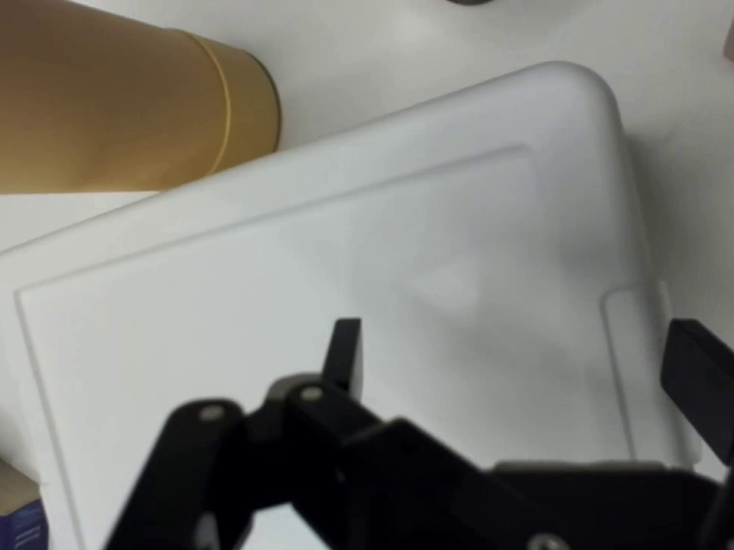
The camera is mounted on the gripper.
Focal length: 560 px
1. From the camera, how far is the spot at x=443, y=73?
11.9 inches or so.
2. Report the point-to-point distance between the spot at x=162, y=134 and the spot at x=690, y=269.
I'd say 10.4 inches.
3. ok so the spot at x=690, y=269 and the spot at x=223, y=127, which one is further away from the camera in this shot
I think the spot at x=223, y=127.
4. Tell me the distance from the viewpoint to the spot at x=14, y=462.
I'd say 22.5 inches.
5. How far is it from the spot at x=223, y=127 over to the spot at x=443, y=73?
Somewhere around 4.9 inches.
